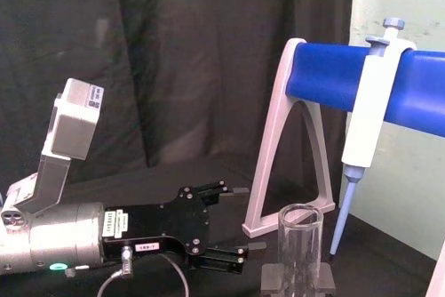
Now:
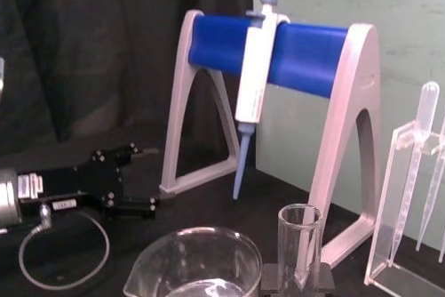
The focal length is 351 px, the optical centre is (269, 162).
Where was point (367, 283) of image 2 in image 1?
out of view
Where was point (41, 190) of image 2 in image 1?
[125, 229]
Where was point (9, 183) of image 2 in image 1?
[95, 219]
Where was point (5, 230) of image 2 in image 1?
[87, 266]
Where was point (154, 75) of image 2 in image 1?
[243, 104]
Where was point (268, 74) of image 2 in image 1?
[386, 111]
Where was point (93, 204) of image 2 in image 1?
[177, 248]
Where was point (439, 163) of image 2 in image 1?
out of view
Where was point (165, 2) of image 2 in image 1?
[260, 32]
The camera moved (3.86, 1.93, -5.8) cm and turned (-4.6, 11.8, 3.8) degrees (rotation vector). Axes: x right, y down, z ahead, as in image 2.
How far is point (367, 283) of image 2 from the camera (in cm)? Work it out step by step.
Same point in image 1: out of view, so can't triangulate
Estimated depth ≈ 40.8 cm
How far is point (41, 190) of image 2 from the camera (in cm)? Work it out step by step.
Same point in image 1: (125, 229)
Lens distortion: small
With the camera's turn undone = (125, 229) rotated by (4.6, -11.8, -3.8) degrees = (39, 219)
Parallax in y = 219 - 190 = 29 px
Pixels from centre = 219 - 162 = 57 px
Depth = (focal length · move down - pixels from centre · move ahead) / parallax = (351 · 1.93 - 57 · (-5.8)) / 29 = (677.43 - (-330.6)) / 29 = 1008.03 / 29 = 34.8 cm
